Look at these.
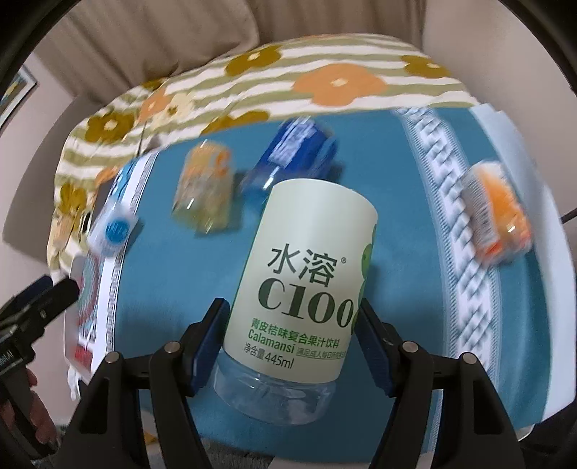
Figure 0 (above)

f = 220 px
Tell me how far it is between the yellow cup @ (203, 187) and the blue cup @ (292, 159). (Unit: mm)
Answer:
86
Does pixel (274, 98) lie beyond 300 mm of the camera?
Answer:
Yes
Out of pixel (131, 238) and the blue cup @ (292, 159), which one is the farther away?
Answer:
pixel (131, 238)
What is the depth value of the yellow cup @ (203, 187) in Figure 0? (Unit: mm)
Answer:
189
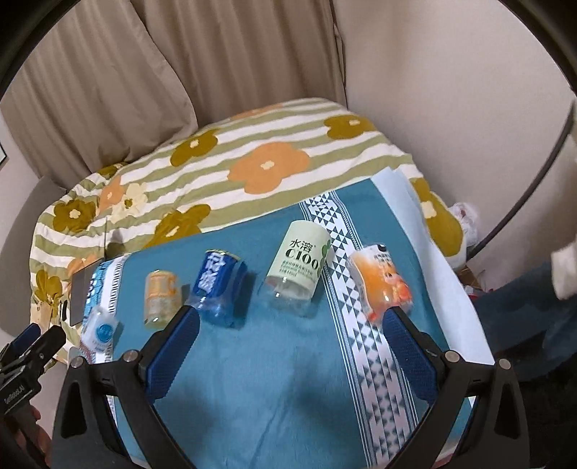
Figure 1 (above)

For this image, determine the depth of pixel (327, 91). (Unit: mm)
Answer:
1149
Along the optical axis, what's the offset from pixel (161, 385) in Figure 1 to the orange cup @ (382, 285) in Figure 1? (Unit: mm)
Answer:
155
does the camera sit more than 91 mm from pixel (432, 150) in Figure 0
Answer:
Yes
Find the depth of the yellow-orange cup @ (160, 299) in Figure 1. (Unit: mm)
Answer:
257
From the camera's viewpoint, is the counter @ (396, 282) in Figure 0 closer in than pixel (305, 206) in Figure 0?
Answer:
No
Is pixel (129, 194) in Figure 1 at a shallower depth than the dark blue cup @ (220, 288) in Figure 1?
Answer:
No
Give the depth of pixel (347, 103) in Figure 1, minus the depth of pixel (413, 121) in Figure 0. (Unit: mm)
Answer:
916
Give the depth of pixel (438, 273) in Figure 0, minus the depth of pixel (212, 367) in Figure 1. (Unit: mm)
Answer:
-84
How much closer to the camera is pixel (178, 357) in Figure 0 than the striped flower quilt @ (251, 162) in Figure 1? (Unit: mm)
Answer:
708
